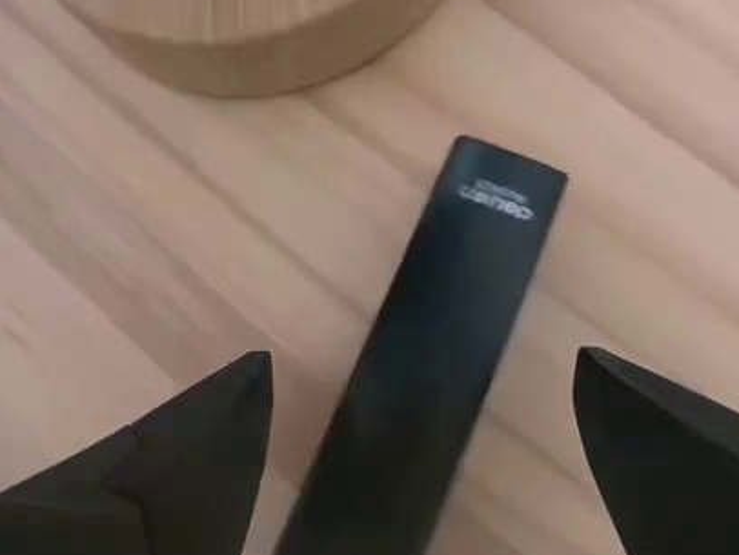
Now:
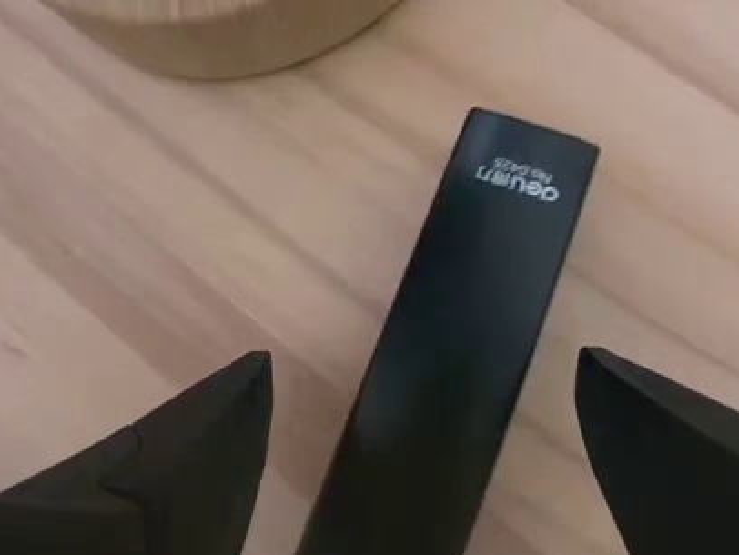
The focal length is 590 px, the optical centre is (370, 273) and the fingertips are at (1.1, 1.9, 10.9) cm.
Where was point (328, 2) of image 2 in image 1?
[341, 35]
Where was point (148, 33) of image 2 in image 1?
[181, 53]
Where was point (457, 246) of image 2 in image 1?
[443, 251]
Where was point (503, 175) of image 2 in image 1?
[484, 195]
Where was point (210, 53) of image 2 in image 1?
[233, 74]
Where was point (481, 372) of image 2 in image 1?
[456, 371]
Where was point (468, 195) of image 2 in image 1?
[452, 211]
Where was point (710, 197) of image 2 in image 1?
[663, 225]
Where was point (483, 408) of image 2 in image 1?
[456, 405]
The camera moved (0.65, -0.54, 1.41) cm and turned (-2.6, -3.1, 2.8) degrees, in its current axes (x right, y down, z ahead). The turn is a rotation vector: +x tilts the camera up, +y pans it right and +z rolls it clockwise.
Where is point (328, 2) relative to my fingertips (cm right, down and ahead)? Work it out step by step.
Same point in image 1: (341, 35)
Lens distortion: small
With the camera's turn undone = (341, 35) rotated by (2.6, 3.1, -2.8) degrees = (360, 5)
Shift in x = 360 − 328 = 32 px
Pixels from centre = 360 − 370 = -10 px
Depth = (focal length × move right − pixels from centre × move ahead) ÷ shift = (590 × 0.65 − (-10) × 1.41) ÷ 32 = (383.5 − (-14.1)) ÷ 32 = 397.6 ÷ 32 = 12.4 cm
Right of the camera = (x − centre x) × depth ÷ focal length = (328 − 370) × 12.4 ÷ 590 = -0.9 cm
Down from the camera = (y − centre y) × depth ÷ focal length = (2 − 273) × 12.4 ÷ 590 = -5.7 cm
Offset = (right, down, depth) − fingertips = (-0.9, -5.7, 12.4) − (1.1, 1.9, 10.9) = (-2.0, -7.6, 1.5) cm
Would closing now pinch that exact spot? no
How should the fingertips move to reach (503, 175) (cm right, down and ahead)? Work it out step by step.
Same point in image 1: (484, 195)
Lens distortion: small
With the camera's turn undone = (484, 195) rotated by (2.6, 3.1, -2.8) degrees = (514, 160)
Shift in y = 160 − 175 = -15 px
Pixels from centre = 160 − 273 = -113 px
Depth = (focal length × move down − pixels from centre × move ahead) ÷ shift = (590 × (-0.54) − (-113) × 1.41) ÷ (-15) = (-318.6 − (-159.33)) ÷ (-15) = -159.27 ÷ (-15) = 10.6 cm
Right of the camera = (x − centre x) × depth ÷ focal length = (503 − 370) × 10.6 ÷ 590 = 2.4 cm
Down from the camera = (y − centre y) × depth ÷ focal length = (175 − 273) × 10.6 ÷ 590 = -1.8 cm
Offset = (right, down, depth) − fingertips = (2.4, -1.8, 10.6) − (1.1, 1.9, 10.9) = (1.3, -3.7, -0.3) cm
Would closing now pinch that exact spot? no
